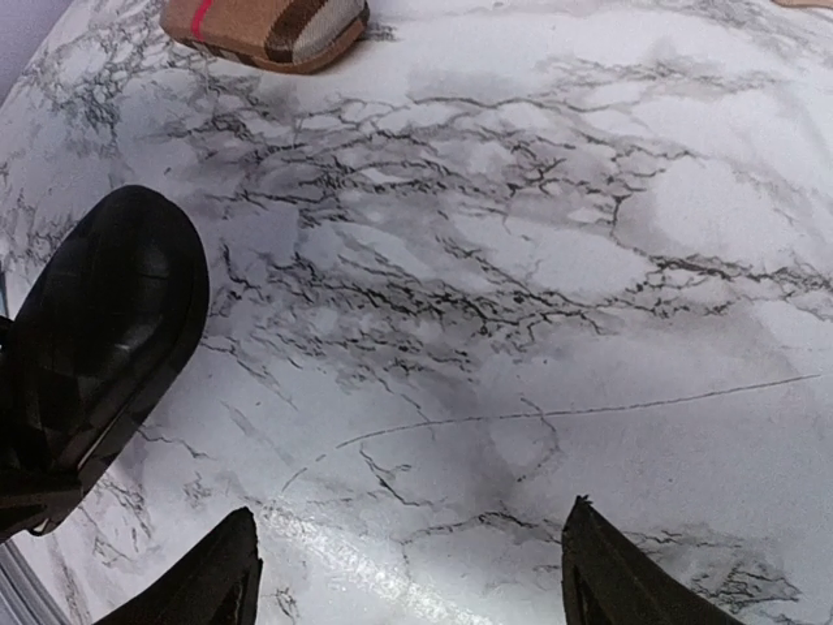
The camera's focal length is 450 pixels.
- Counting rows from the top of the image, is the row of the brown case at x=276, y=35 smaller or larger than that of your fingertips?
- Smaller.
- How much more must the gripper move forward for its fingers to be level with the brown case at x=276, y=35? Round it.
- Around 15 cm.
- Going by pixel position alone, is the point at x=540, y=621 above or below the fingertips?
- Below.
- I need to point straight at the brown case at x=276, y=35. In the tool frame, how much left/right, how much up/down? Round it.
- Left: 6 cm, then up: 12 cm.
